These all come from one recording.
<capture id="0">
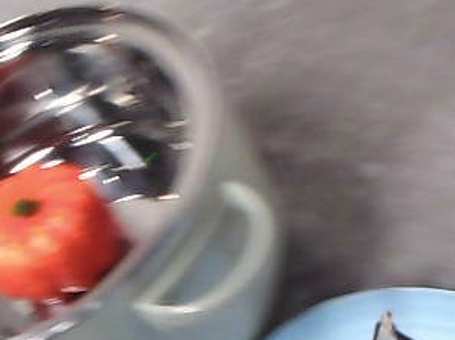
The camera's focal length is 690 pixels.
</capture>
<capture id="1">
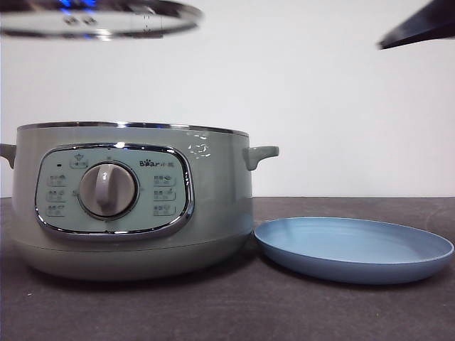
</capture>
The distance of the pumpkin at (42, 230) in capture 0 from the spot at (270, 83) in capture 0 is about 0.230 meters.
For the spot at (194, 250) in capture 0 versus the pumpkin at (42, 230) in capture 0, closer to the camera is the spot at (194, 250) in capture 0.
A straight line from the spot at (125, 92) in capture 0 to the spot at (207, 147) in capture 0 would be 0.120 meters long.
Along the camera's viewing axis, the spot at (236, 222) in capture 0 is 0.319 meters out.
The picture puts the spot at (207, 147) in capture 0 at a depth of 0.311 meters.
